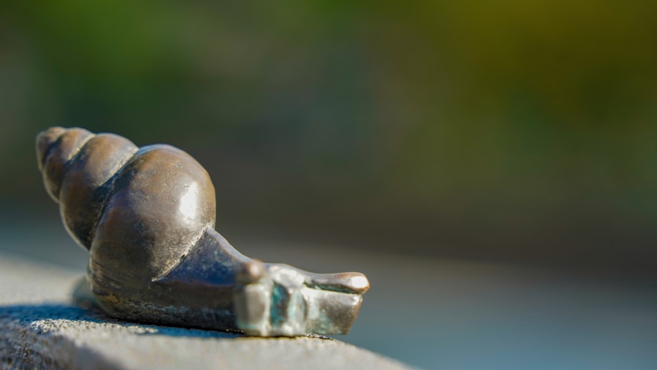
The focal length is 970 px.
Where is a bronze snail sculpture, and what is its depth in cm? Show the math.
Position in the image: (176, 245)
Endpoints: (37, 153), (347, 332)
Apparent span = √((347 − 37)² + (332 − 153)²) = 358 px
Real span ≈ 8.0 cm
Distance = focal length × real span ÷ apparent span = 970 × 8.0 ÷ 358 = 21.7 cm
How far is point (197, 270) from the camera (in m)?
0.214
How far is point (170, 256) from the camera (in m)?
0.216
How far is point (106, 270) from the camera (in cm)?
21.8
